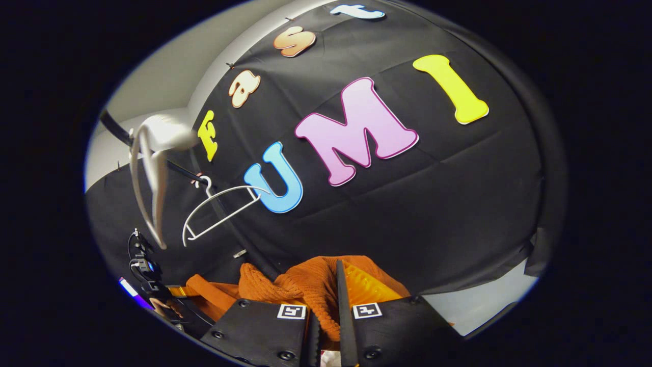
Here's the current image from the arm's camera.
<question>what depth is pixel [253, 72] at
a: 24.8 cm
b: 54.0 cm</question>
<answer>b: 54.0 cm</answer>
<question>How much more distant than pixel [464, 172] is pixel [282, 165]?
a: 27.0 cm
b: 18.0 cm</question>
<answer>a: 27.0 cm</answer>
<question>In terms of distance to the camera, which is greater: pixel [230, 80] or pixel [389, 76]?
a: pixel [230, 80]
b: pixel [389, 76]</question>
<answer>a: pixel [230, 80]</answer>
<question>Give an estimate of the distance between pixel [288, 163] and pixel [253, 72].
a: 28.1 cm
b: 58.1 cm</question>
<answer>b: 58.1 cm</answer>
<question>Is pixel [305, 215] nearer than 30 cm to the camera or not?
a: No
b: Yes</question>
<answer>a: No</answer>
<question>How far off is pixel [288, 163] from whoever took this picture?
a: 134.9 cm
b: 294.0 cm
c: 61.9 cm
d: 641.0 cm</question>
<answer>c: 61.9 cm</answer>
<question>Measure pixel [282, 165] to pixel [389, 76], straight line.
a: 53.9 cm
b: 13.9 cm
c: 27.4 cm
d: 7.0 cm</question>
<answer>a: 53.9 cm</answer>
